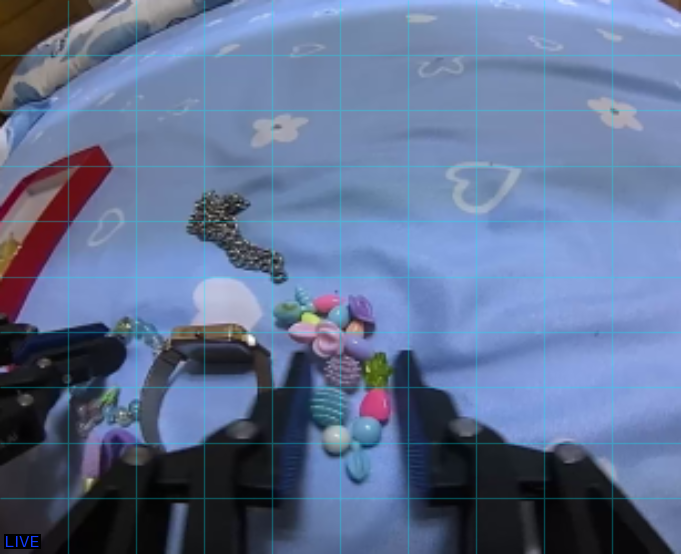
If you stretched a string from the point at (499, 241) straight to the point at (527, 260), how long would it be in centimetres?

Taking depth into account, the point at (499, 241) and the point at (527, 260) are 1.5 cm apart.

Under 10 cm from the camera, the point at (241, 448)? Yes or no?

Yes

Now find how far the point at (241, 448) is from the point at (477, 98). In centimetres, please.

A straight line from the point at (477, 98) to the point at (241, 448) would be 23.9 cm long.

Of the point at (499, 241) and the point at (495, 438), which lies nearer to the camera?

Between the point at (499, 241) and the point at (495, 438), the one that comes first in depth is the point at (495, 438).

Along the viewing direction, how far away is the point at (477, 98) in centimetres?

In camera coordinates, the point at (477, 98) has a depth of 20.6 cm.

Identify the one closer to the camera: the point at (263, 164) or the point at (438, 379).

Of the two, the point at (263, 164) and the point at (438, 379), the one nearest the camera is the point at (438, 379).

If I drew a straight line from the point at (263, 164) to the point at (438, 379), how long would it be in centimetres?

Going straight from the point at (263, 164) to the point at (438, 379) covers 16.3 cm.

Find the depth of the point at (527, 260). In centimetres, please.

In camera coordinates, the point at (527, 260) has a depth of 13.0 cm.

